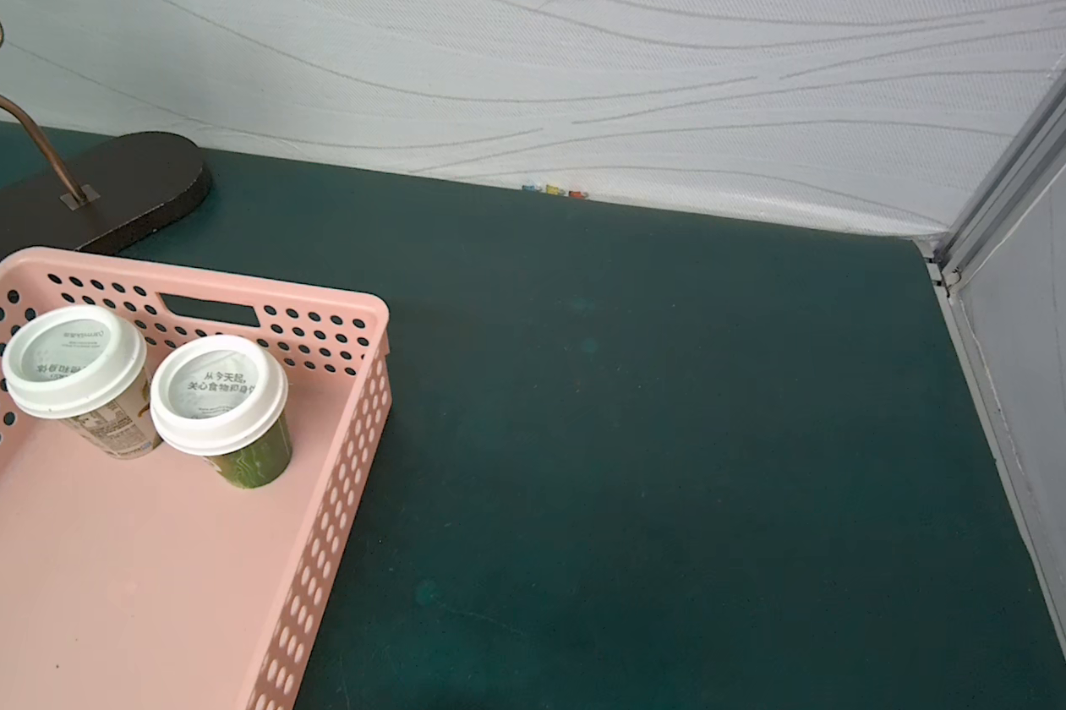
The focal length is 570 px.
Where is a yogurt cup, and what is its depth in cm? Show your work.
Position in the image: (218, 386)
Edges: (198, 456), (264, 349)
Size in pixels = √((264 - 198)² + (456 - 349)²) = 126 px
Physical size ≈ 6.9 cm
Distance from the camera = focal length × physical size / size in pixels = 570 × 6.9 / 126 = 31.2 cm
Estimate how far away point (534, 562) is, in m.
0.364
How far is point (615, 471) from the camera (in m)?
0.403
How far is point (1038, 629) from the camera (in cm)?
35.5
